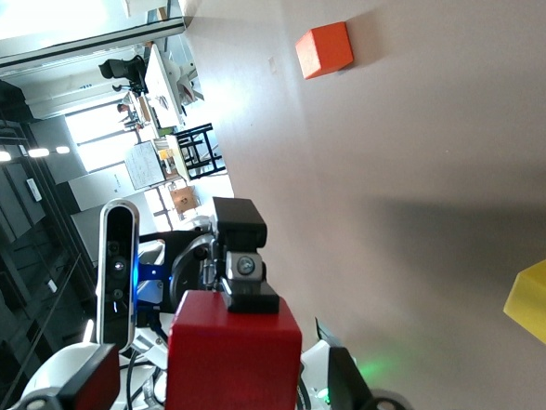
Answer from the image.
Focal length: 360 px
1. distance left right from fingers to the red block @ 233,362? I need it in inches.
0.1 in to the right.
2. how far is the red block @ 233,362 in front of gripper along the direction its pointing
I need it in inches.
Around 0.2 in.
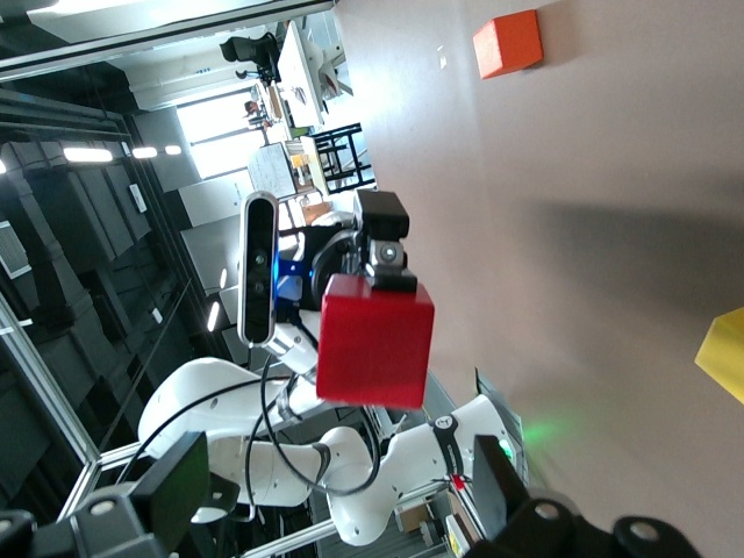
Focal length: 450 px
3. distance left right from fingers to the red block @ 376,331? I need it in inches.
0.5 in to the right.
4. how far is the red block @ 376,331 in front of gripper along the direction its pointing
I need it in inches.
Around 3.8 in.
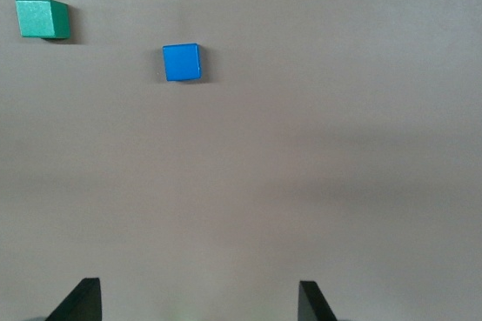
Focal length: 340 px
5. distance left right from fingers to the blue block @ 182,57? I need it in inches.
1.9 in to the left.
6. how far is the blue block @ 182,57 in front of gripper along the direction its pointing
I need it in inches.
Around 13.4 in.
